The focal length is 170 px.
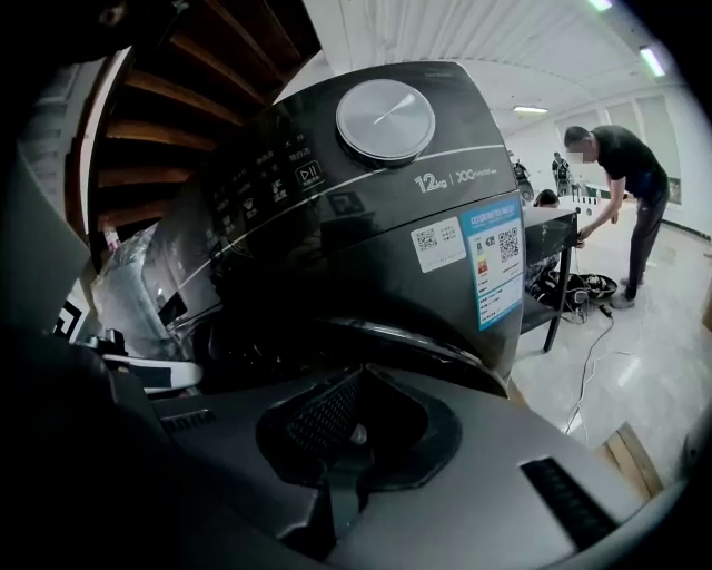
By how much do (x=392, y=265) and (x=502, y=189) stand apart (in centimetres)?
11.0

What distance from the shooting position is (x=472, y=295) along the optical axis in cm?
12.9

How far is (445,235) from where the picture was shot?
11.3 cm

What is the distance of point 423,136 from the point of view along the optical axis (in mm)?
81

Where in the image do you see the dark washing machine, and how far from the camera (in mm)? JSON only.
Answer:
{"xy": [367, 202], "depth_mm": 107}

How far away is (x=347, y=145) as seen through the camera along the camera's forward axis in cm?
9.3

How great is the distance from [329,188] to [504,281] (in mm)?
164

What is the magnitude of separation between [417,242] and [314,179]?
0.09 meters

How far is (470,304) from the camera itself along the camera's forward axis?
0.13 meters

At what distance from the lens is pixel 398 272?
0.402 ft

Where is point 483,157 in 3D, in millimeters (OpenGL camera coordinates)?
(89, 94, -92)

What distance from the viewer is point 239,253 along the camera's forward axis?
0.12 metres

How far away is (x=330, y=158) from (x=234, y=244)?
105mm

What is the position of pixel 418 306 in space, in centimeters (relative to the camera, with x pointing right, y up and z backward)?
(4.4, -2.0, -13.2)

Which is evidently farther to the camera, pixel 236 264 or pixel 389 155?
pixel 236 264

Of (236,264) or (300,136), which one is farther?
(236,264)

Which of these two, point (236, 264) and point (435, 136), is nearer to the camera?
point (435, 136)

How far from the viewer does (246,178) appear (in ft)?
0.34

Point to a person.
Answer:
[621, 187]
